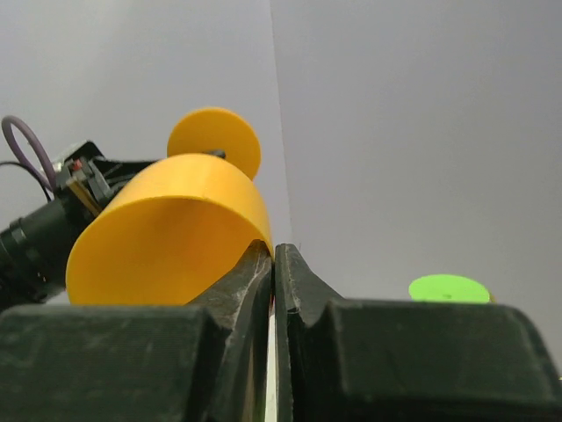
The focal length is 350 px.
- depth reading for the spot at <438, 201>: 26.1 in.
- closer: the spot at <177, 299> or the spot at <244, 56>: The spot at <177, 299>.
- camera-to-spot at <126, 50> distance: 24.4 in.
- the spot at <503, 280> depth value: 24.3 in.
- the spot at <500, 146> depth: 22.1 in.
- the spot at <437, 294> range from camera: 14.0 in.
